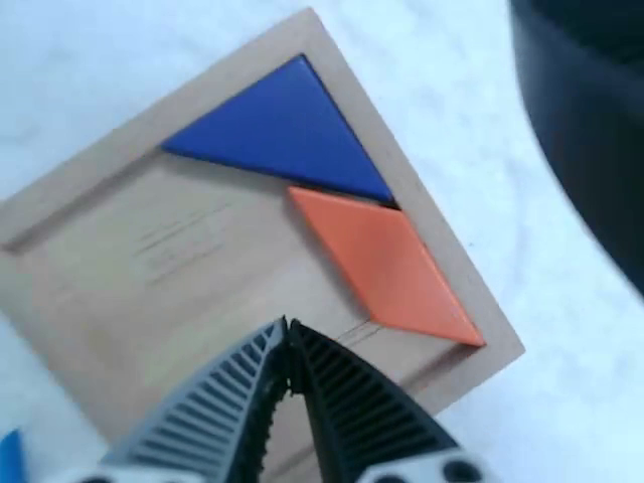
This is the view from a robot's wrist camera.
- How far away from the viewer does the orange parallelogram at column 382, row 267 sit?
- Around 0.129 metres
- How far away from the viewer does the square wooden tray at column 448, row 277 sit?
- Around 0.133 metres
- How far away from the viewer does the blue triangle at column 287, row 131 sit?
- Around 0.125 metres
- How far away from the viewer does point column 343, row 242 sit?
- Around 0.128 metres
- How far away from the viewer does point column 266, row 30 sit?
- Around 0.123 metres
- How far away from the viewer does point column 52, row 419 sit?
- Around 0.136 metres
